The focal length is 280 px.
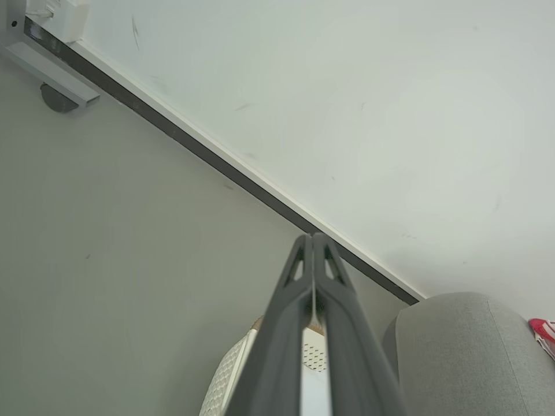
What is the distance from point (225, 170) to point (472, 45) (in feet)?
2.03

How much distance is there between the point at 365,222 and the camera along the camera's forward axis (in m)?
0.80

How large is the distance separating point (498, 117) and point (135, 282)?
78.5cm

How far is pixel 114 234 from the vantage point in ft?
1.78

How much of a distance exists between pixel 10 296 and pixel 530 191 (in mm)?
1027

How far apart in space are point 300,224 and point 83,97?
0.58 m

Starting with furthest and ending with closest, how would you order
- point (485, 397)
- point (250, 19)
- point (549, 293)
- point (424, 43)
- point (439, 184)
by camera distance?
point (549, 293), point (439, 184), point (250, 19), point (424, 43), point (485, 397)

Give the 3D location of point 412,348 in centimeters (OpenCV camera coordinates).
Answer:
(30.1, 31.4, 58.8)

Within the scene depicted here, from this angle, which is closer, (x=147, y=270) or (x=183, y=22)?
(x=147, y=270)

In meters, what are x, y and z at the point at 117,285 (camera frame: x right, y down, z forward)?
(-0.268, 0.130, 0.493)

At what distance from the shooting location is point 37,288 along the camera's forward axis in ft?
1.42

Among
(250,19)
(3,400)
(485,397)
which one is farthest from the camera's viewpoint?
(250,19)

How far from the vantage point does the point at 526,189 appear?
0.62m

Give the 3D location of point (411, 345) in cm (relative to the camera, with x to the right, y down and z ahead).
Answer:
(30.1, 31.1, 59.4)

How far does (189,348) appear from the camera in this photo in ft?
1.62

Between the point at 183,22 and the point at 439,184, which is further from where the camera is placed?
the point at 439,184

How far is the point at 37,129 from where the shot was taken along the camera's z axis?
57.9 centimetres

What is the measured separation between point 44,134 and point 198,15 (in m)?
0.38

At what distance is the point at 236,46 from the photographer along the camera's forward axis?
2.003ft

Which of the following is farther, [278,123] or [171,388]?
[278,123]

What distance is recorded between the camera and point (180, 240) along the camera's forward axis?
61.2 cm

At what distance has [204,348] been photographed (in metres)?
0.51

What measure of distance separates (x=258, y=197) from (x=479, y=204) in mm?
595
